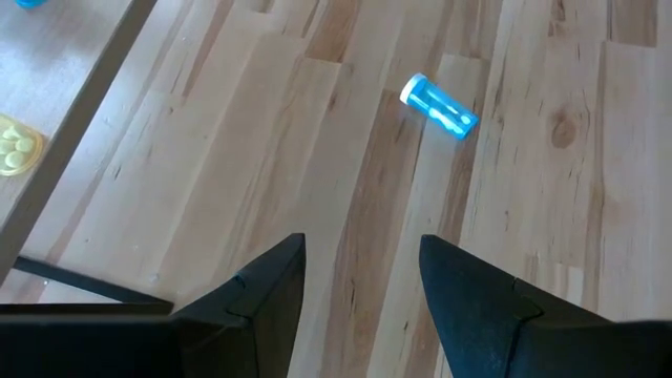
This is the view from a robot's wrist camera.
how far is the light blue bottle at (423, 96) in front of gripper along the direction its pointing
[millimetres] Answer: About 194 mm, forward only.
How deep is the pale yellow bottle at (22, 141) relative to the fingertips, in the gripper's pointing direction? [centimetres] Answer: Still 4.6 cm.
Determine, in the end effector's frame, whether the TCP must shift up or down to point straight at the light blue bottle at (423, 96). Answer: The gripper should go up.
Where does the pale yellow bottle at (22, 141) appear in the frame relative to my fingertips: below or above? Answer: In the frame, the pale yellow bottle at (22, 141) is above the fingertips.
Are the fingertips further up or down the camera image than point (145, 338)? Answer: In the camera image, the fingertips appear further up.
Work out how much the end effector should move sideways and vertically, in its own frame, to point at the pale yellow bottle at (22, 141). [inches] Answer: Shift 5.7 in left and 1.0 in up.
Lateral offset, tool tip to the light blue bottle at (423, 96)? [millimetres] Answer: 60 mm right, more or less.
